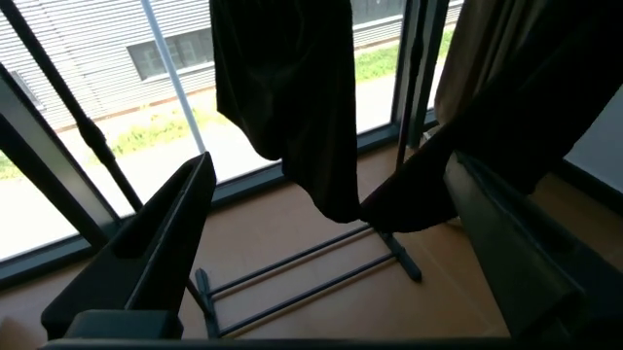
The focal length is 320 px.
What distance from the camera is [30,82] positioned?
0.962 meters

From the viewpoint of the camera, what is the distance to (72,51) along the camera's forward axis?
971mm

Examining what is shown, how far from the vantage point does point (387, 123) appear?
186.6 centimetres

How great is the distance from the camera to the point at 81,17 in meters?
0.937

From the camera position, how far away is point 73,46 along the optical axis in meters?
0.965

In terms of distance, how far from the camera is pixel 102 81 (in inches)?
41.56
